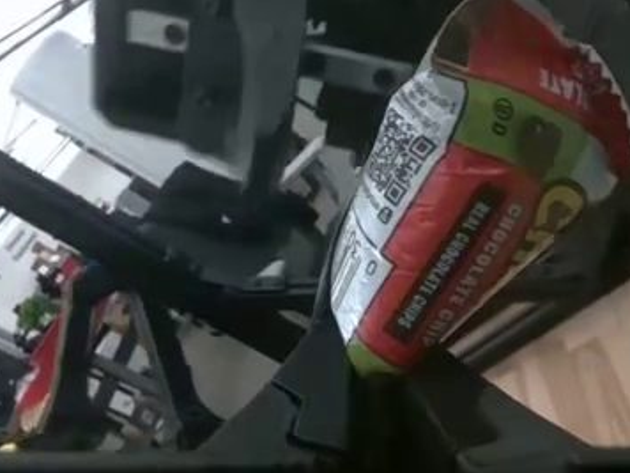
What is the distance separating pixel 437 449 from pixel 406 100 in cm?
4.4

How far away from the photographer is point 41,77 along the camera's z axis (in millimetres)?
3703

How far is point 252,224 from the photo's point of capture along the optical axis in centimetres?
192.8

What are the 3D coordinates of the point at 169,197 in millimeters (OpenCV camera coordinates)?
(-470, -125, 1832)

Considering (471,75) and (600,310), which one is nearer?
(471,75)

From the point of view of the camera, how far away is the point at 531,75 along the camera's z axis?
0.07 meters

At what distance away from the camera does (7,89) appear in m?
3.65

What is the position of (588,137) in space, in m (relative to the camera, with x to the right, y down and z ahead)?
(0.035, -0.013, 0.074)

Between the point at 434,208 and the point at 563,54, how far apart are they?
1.01 inches

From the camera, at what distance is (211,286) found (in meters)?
0.50

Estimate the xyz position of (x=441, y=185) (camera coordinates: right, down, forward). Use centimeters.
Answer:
(1.6, -0.7, 7.5)

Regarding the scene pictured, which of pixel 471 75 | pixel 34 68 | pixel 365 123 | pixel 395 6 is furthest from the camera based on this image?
pixel 34 68

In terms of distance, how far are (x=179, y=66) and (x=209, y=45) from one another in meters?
0.02

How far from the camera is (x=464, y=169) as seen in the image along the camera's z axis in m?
0.07

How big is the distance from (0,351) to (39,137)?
1.41 meters

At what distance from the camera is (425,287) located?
0.08 meters

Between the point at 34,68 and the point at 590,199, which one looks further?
the point at 34,68

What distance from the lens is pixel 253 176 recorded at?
15.4 centimetres

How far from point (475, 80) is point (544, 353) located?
460 millimetres

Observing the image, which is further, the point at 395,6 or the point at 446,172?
the point at 395,6

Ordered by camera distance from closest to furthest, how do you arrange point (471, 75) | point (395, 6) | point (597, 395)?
point (471, 75)
point (395, 6)
point (597, 395)

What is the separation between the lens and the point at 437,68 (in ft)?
0.24

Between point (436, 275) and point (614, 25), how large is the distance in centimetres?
9.8
